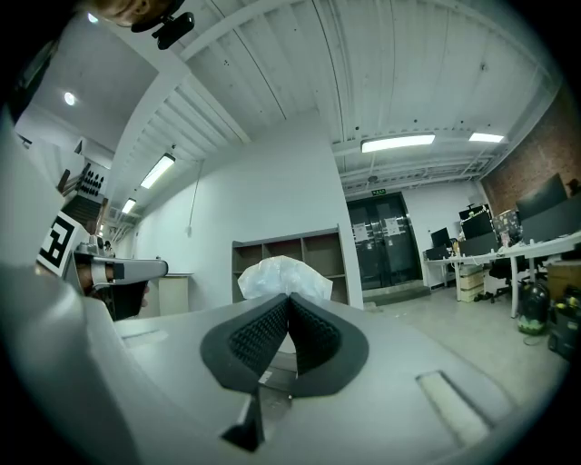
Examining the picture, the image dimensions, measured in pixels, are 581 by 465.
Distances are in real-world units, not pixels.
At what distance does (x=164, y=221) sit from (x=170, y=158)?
127.5cm

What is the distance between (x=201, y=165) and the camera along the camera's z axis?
1991 mm

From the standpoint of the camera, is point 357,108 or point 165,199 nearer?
point 357,108

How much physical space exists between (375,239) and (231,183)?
335.2cm

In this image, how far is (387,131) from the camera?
1.627 m

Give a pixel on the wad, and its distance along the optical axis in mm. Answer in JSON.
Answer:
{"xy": [283, 276], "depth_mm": 111}

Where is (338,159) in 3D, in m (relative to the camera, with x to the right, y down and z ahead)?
(0.860, -1.246, 2.247)

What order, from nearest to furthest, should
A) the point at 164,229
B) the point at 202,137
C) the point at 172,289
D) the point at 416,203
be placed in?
the point at 172,289
the point at 202,137
the point at 164,229
the point at 416,203

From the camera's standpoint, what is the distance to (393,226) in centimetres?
299.9

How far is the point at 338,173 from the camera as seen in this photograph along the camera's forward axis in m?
1.085

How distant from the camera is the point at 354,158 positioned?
2.226 metres

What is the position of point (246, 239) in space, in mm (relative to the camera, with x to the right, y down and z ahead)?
(-413, 102, 1249)

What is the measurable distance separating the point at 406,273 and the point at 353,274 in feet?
9.988

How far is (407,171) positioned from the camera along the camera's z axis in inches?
98.63

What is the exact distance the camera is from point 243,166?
60.37 inches

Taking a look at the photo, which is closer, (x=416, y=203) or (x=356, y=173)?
(x=356, y=173)

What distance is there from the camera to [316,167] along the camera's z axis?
117.2 cm

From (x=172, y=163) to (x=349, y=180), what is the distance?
315.9 centimetres
